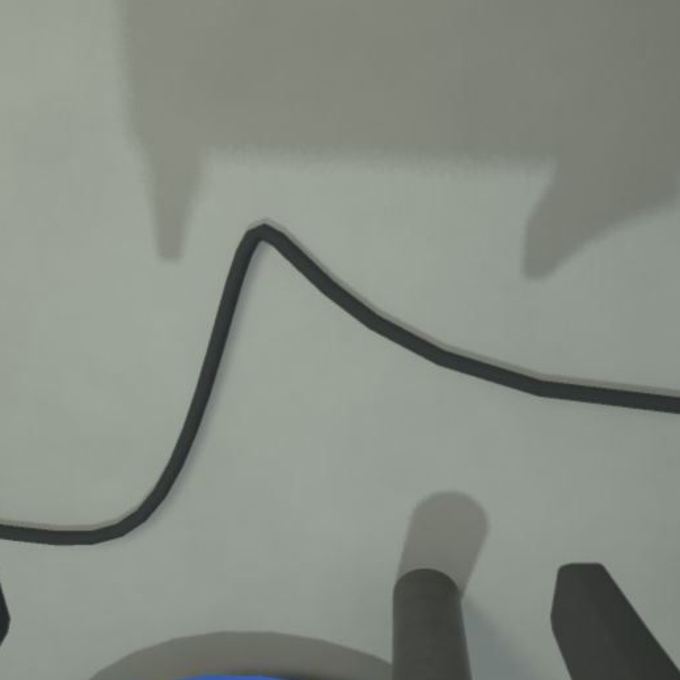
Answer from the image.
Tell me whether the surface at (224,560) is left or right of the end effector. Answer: left
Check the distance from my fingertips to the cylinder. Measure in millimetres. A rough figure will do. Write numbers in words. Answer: ninety-one millimetres
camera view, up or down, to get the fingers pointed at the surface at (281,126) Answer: up
